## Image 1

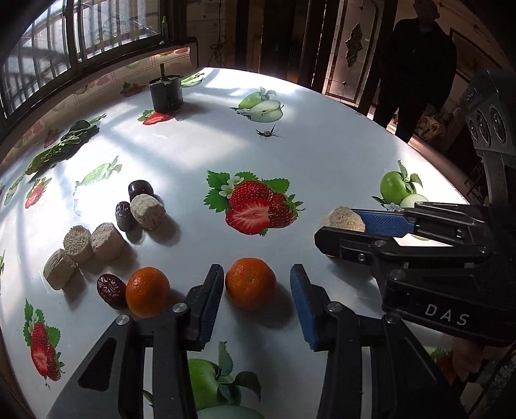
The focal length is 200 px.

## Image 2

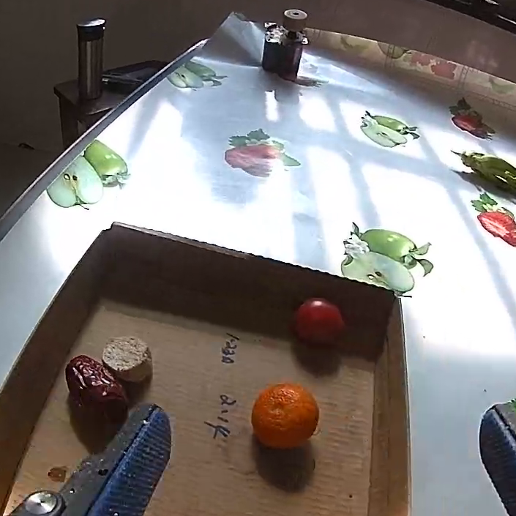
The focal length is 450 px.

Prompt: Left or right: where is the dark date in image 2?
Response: left

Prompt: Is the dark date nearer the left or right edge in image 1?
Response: left

